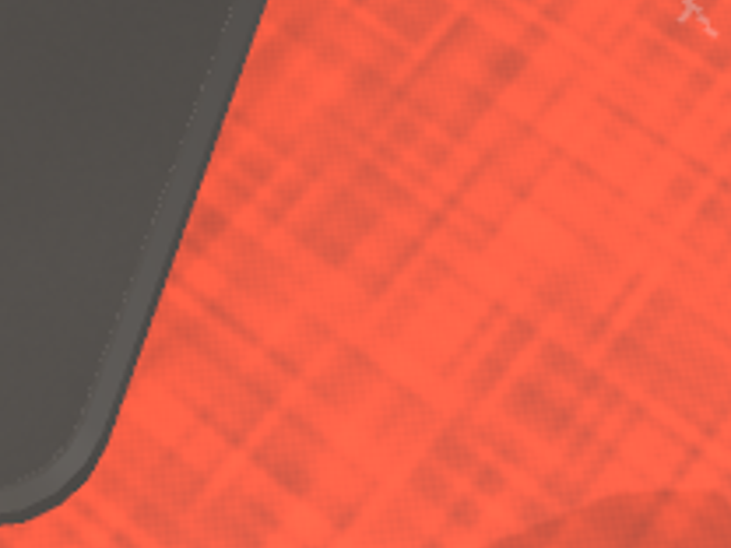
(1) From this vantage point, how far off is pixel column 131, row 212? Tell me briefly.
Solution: About 130 mm from the camera.
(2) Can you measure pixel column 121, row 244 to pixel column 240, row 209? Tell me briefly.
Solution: approx 15 mm
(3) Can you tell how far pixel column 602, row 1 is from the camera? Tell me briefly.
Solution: Somewhere near 152 mm.
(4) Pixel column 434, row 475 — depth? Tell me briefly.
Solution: That's 133 mm.
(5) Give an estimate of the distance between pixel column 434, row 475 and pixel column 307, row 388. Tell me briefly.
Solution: My estimate is 14 mm.
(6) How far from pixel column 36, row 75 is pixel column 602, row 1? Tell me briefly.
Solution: Close to 58 mm.
